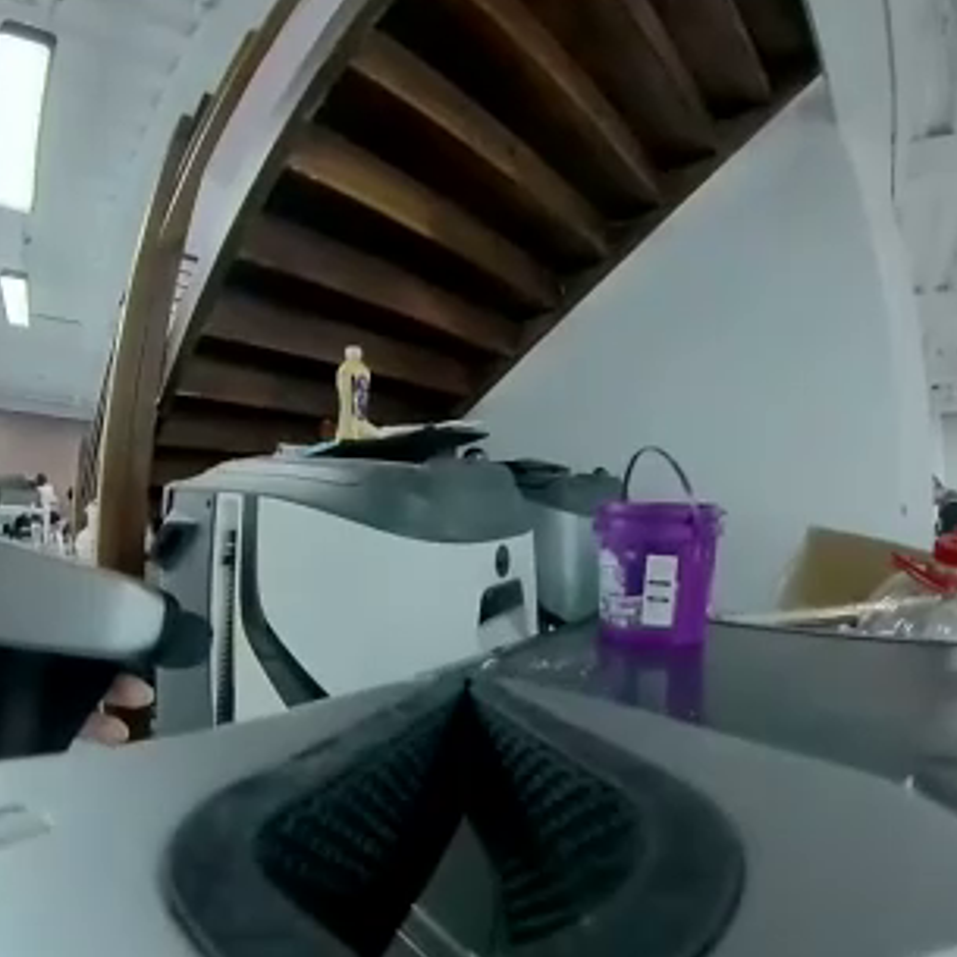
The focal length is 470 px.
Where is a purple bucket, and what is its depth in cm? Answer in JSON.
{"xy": [657, 547], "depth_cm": 52.2}
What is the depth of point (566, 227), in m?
1.53
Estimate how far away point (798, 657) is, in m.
0.45
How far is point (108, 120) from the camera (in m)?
1.61
